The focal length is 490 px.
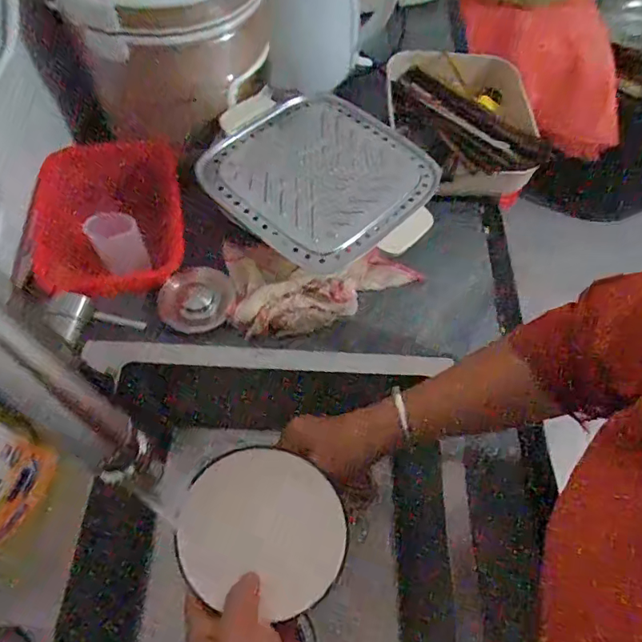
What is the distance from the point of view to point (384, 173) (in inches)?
21.62

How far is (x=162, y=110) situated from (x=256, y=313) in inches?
9.34

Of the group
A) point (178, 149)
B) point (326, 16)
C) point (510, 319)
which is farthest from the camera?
point (326, 16)

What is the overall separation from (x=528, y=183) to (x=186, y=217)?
1.308 feet

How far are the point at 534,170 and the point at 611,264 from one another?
6.88 inches

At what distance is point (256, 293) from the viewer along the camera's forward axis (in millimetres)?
524

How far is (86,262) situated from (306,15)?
46.2 cm

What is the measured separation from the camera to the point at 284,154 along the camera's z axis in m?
0.560

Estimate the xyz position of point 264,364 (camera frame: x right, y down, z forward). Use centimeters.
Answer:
(-6.1, 4.7, 52.4)

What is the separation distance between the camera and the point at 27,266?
19.67 inches

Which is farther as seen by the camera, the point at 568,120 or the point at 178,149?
the point at 568,120

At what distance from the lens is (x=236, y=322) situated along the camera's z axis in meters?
0.527

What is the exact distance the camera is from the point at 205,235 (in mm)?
523

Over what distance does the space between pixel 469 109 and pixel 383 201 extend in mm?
218

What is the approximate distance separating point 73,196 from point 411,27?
626mm

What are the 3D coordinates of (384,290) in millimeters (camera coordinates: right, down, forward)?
(75, -36, 569)

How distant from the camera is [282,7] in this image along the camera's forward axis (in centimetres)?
68.7

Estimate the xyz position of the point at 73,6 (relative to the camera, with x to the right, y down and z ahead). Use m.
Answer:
(-0.236, -0.300, 0.462)

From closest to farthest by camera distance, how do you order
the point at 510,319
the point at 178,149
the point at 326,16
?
the point at 178,149, the point at 510,319, the point at 326,16

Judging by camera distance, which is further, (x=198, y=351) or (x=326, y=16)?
(x=326, y=16)

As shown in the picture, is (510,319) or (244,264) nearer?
(244,264)

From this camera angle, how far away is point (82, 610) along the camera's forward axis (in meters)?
0.440

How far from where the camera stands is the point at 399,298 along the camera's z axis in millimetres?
575
